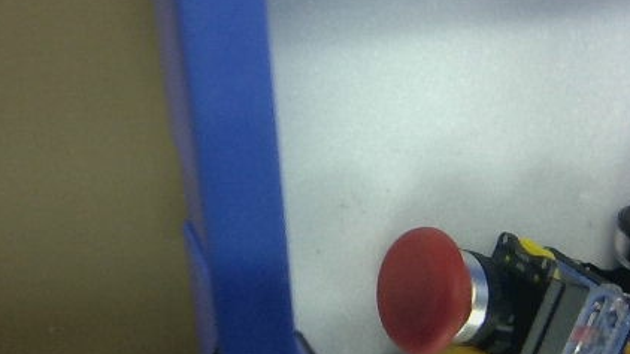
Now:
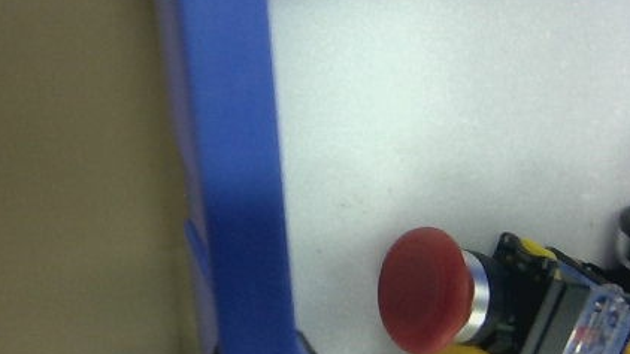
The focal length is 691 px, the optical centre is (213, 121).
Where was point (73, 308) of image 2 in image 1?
out of view
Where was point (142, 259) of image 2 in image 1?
out of view
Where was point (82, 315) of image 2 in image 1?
out of view
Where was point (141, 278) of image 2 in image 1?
out of view
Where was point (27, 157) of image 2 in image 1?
out of view
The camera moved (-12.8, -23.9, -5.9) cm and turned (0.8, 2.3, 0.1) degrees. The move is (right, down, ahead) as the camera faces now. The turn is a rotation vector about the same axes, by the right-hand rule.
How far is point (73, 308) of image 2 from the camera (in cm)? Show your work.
Match in image 1: out of view, so can't triangulate
Depth by eye: about 29.2 cm
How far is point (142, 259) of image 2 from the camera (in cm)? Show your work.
Match in image 1: out of view, so can't triangulate
Depth by eye: about 29.2 cm
